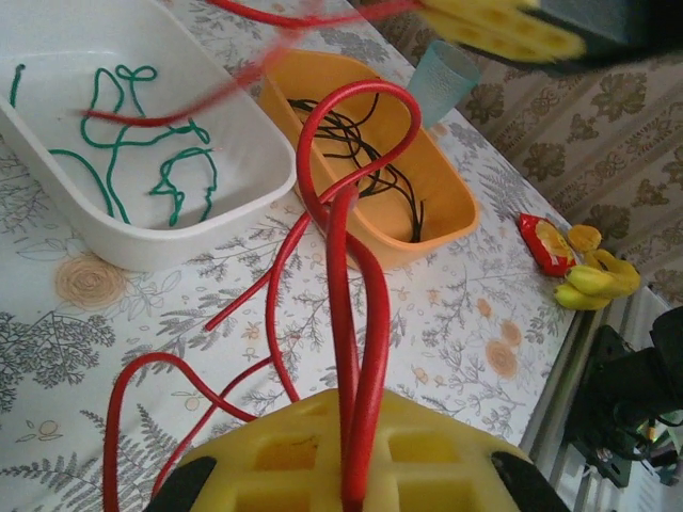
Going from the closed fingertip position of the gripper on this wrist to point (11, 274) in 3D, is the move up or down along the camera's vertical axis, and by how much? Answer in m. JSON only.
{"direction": "up", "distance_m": 0.024}

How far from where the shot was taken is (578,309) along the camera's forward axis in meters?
0.524

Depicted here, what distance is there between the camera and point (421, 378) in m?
0.350

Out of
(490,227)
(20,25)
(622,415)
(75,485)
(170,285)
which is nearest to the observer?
(75,485)

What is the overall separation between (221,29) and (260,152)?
0.797 feet

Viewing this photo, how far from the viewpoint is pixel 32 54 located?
0.329 meters

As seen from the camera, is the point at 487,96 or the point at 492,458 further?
the point at 487,96

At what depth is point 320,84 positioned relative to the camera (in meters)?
0.465

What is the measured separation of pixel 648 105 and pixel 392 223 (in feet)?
1.407

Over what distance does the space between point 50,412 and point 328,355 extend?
0.576 ft

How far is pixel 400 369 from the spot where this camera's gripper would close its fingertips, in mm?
262

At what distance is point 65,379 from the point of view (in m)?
0.232

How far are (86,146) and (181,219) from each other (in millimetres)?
90

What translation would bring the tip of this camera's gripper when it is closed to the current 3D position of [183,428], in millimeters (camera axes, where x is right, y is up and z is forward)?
(-98, -68, 152)

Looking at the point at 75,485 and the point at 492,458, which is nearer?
the point at 492,458

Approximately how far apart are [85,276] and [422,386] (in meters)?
0.262

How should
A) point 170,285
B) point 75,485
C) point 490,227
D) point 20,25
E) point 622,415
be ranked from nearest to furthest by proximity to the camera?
point 75,485 → point 170,285 → point 20,25 → point 622,415 → point 490,227

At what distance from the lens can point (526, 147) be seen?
2.264 feet

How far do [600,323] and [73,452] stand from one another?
0.563 meters

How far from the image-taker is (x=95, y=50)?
0.362 metres

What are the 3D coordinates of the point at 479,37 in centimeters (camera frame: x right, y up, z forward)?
(4.8, 7.7, 14.6)

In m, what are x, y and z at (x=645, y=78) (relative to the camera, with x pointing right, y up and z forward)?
(0.408, 0.242, 0.559)

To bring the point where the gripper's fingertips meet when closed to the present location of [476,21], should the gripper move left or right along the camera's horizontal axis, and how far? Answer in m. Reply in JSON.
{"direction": "right", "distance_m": 0.041}

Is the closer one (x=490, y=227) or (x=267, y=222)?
(x=267, y=222)

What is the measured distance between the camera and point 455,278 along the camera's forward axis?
17.42 inches

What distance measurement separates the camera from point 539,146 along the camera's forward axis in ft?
2.221

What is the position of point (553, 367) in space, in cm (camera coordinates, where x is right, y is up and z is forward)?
(22.2, -11.8, 44.0)
